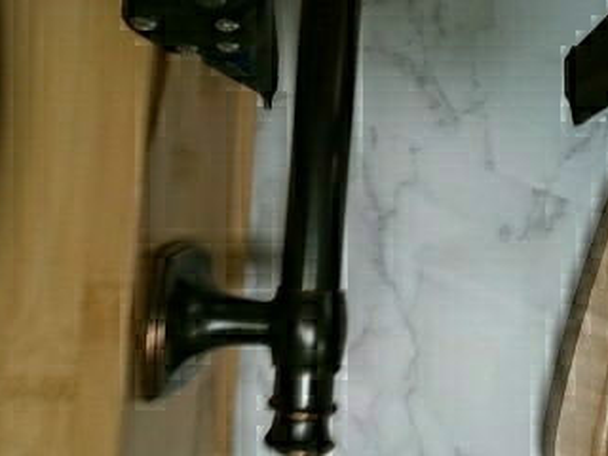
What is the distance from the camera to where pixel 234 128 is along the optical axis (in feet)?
0.879

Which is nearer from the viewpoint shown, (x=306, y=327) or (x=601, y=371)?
(x=306, y=327)

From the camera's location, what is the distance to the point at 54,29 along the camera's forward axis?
171mm

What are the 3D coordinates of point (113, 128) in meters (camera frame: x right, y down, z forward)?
(-0.055, -0.029, 0.168)

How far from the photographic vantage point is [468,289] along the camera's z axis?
0.280 meters

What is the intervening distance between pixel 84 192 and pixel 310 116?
0.078 meters

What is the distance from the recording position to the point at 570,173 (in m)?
0.272

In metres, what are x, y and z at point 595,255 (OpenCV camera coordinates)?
(0.128, 0.012, 0.259)

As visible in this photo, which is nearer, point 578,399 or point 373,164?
point 578,399

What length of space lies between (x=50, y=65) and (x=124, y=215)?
0.163 ft

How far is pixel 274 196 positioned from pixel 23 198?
140mm

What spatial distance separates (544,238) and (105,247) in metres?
0.199

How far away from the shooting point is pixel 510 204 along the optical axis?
0.277m

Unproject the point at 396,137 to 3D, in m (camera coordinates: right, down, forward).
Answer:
(0.045, -0.044, 0.286)

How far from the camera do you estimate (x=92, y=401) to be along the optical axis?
167 mm

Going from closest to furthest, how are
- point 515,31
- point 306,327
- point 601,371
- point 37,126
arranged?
point 37,126 < point 306,327 < point 601,371 < point 515,31

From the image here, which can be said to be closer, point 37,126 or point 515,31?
point 37,126

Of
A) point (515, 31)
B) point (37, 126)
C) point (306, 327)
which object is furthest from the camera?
point (515, 31)

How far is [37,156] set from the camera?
172mm

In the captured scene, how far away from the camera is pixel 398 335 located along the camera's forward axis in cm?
28.6

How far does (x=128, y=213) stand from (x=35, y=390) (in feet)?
0.191

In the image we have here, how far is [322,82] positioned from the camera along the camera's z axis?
0.200 metres

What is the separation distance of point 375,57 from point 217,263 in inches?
5.03
